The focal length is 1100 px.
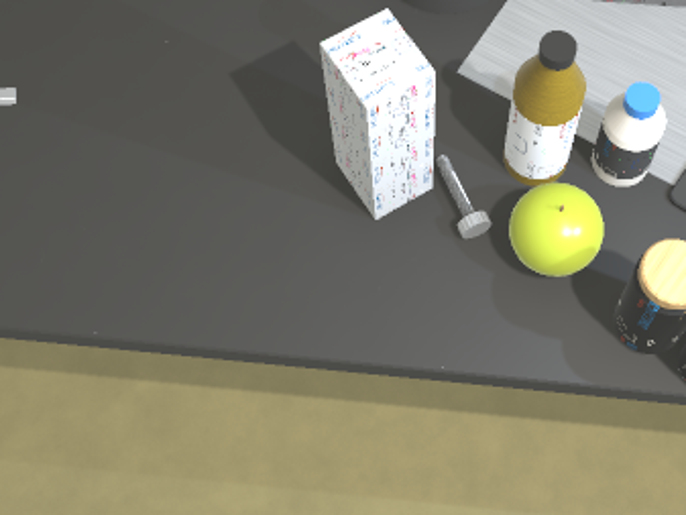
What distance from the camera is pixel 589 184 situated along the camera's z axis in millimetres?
1014

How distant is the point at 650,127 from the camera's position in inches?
36.50

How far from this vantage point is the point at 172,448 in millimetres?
1560

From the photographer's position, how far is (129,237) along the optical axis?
1022mm

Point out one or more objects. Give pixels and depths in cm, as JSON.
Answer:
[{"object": "box", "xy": [381, 110], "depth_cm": 84.3}, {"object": "bottle", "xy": [630, 135], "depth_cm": 93.2}]

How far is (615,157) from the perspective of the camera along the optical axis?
3.173ft

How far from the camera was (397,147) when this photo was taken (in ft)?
2.99
